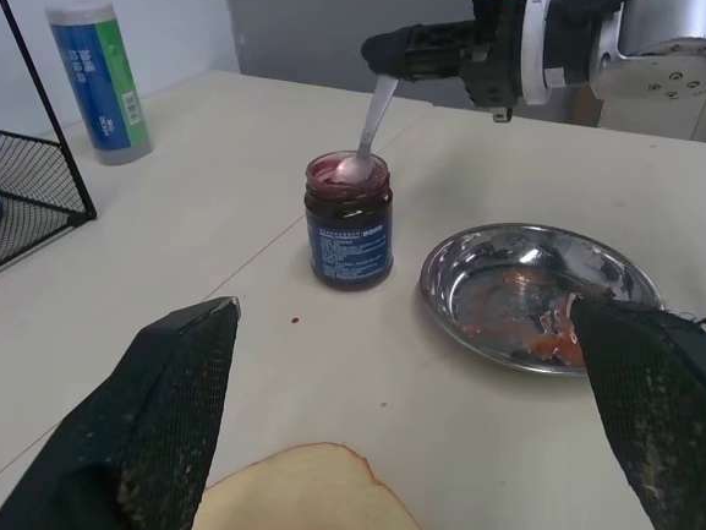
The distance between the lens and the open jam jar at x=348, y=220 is 29.0 cm.
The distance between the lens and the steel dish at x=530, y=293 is 30.9 cm.
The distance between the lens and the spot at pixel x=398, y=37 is 27.3 cm.
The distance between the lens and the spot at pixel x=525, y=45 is 24.5 cm.
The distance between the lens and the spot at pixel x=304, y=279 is 33.7 cm.
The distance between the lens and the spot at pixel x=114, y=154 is 50.0 cm.
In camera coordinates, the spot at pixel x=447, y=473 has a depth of 21.6 cm.
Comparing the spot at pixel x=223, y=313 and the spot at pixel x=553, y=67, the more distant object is the spot at pixel x=553, y=67.
